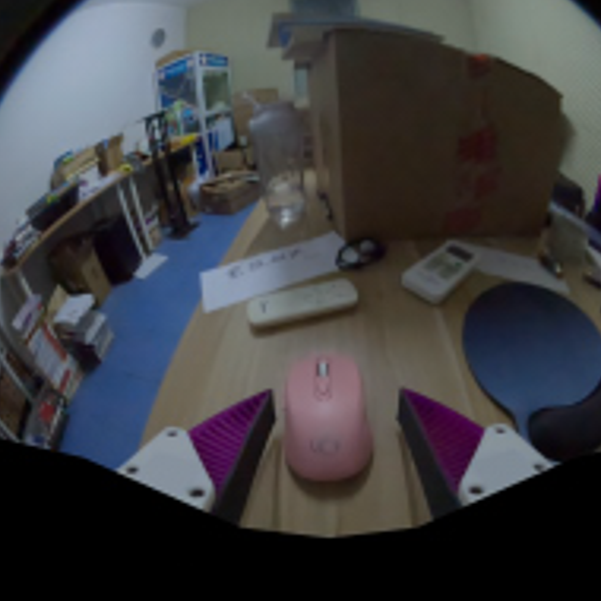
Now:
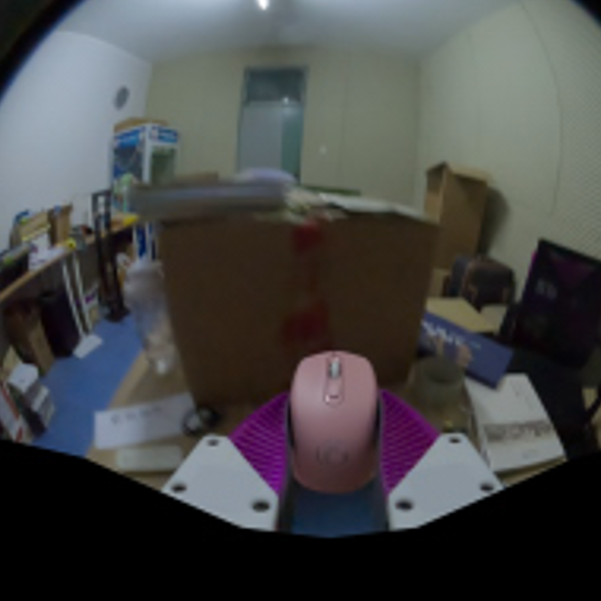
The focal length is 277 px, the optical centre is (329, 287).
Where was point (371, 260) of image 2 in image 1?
[524, 102]
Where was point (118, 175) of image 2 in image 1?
[168, 103]
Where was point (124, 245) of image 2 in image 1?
[183, 166]
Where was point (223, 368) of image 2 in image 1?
[393, 187]
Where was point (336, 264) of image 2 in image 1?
[502, 95]
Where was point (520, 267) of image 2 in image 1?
[588, 187]
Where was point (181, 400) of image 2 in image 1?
[327, 239]
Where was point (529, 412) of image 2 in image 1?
out of view
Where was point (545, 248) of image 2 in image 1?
out of view
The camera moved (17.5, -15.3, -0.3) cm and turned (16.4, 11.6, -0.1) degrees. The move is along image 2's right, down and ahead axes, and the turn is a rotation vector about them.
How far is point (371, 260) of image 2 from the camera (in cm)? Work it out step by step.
In image 1: (524, 102)
Lens distortion: too large to triangulate
Depth by eye ≈ 38.9 cm
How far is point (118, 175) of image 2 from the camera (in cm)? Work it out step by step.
In image 1: (168, 103)
Lens distortion: too large to triangulate
Depth by eye ≈ 238.6 cm
